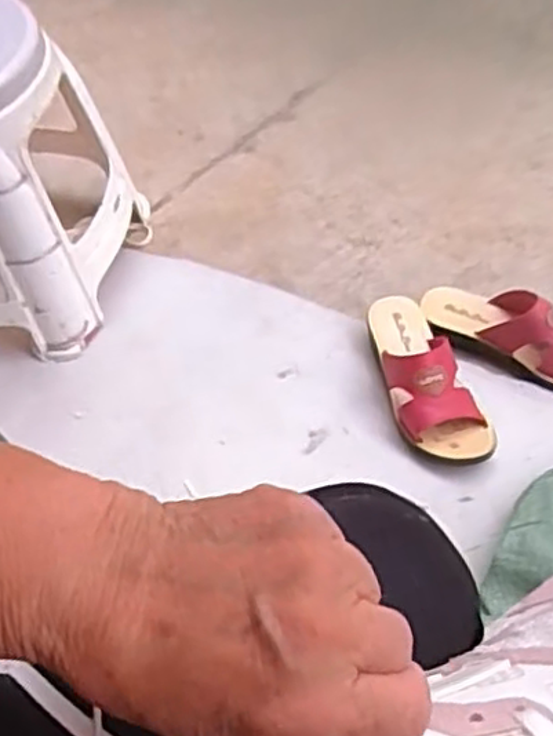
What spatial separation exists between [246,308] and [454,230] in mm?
285

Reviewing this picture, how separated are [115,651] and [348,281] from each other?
2.897 ft

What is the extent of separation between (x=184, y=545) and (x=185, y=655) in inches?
1.24

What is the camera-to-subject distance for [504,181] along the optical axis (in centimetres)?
116.0

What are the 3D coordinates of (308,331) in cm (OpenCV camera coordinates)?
(3.9, -4.1, 103.0)

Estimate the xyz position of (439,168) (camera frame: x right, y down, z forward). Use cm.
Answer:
(22.2, -26.6, 118.7)

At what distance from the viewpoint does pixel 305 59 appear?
140.8 cm

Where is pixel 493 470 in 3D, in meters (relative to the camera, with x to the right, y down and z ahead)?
(0.228, 0.110, 0.882)

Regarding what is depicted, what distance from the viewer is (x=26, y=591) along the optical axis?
227 millimetres

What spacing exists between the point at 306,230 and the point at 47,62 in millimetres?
374

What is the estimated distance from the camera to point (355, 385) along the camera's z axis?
97.0 cm

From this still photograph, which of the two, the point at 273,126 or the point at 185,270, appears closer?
the point at 185,270

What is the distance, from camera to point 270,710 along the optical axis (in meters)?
0.210

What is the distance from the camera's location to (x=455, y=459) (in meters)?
0.879

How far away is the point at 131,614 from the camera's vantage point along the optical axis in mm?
224

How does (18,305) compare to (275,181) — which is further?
(275,181)

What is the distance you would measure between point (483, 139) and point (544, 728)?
42.32 inches

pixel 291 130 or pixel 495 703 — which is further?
pixel 291 130

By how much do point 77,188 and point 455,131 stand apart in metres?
0.539

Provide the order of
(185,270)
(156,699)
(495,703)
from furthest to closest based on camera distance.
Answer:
(185,270) → (495,703) → (156,699)

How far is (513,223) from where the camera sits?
3.642ft

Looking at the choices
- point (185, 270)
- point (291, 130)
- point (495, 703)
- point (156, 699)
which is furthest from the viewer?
point (291, 130)

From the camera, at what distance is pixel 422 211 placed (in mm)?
1140
